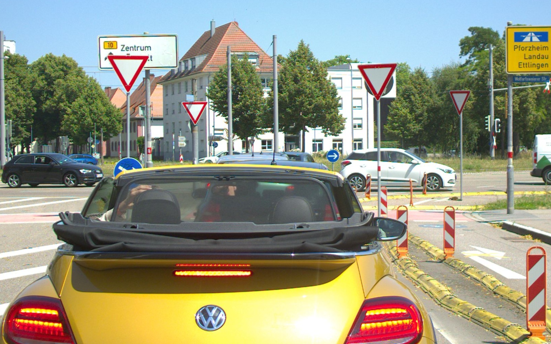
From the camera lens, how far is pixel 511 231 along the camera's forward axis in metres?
22.8

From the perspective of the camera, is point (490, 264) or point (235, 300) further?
point (490, 264)

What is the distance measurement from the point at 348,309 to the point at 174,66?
23.3 metres

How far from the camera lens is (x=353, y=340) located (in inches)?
167

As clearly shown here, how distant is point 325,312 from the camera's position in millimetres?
4326

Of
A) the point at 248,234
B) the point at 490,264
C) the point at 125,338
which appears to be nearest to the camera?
the point at 125,338

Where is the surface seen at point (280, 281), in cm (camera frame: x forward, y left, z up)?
(434, -2, -40)

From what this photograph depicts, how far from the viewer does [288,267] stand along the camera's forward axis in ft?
15.0

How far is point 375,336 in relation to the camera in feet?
14.5

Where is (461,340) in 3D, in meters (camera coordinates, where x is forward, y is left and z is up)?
(9.53, -1.51, -1.36)

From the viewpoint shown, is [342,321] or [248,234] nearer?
[342,321]

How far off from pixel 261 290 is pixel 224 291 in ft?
0.47

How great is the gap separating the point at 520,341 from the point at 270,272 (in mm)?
5357

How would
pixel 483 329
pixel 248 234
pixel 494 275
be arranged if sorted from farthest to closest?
pixel 494 275, pixel 483 329, pixel 248 234

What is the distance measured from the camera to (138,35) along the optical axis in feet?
89.4

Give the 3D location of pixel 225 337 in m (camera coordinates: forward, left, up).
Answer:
(4.29, 0.18, -0.60)

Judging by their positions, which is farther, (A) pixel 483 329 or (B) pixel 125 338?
(A) pixel 483 329

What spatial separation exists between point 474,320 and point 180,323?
6725 mm

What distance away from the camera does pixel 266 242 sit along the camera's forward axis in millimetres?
4801

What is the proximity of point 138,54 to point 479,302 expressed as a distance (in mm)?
16558

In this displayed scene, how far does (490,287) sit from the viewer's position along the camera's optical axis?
43.8 feet

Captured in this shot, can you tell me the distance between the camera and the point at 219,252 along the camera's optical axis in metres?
4.62

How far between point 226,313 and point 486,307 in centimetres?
786
